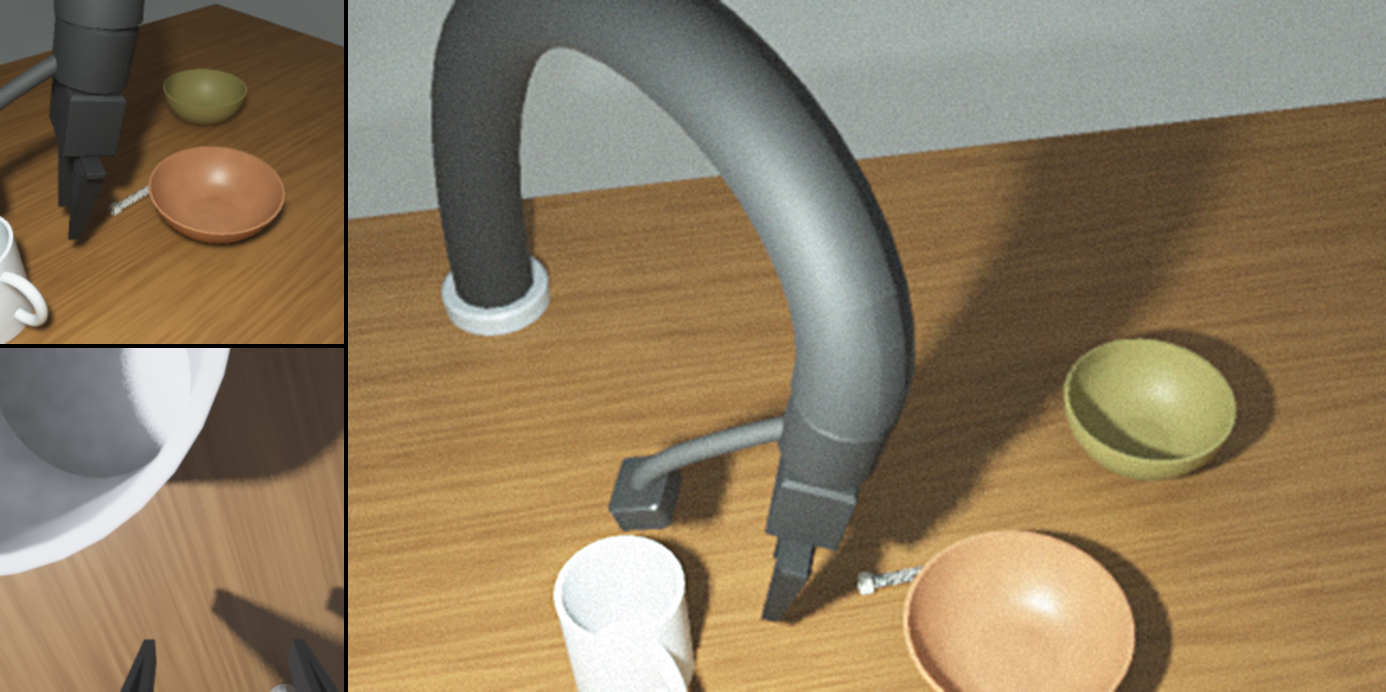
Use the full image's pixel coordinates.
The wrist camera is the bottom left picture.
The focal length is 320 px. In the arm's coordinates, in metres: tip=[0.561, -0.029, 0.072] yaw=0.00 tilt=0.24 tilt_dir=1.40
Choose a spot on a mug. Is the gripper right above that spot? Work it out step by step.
Mug: at (71, 444)
Where the gripper would land: (210, 590)
Offset right in the image ≈ -0.057 m
Offset up in the image ≈ 0.067 m
Image right, in the arm's axes = (cos(yaw), sin(yaw)) = (cos(0.00), sin(0.00)) = (1.000, 0.000)
Image up, in the arm's axes = (-sin(yaw), cos(yaw)) = (0.000, 1.000)
Move = offset right × image right + offset up × image up = -0.057 × (1.000, 0.000) + 0.067 × (0.000, 1.000) = (-0.057, 0.067) m
Target = tip + move = (0.561, -0.029) + (-0.057, 0.067) = (0.504, 0.038) m
Length of the move = √((-0.057)² + 0.067²) = 0.088 m
Lined up (within 0.02 m)? 0.088 ≥ 0.02, so no
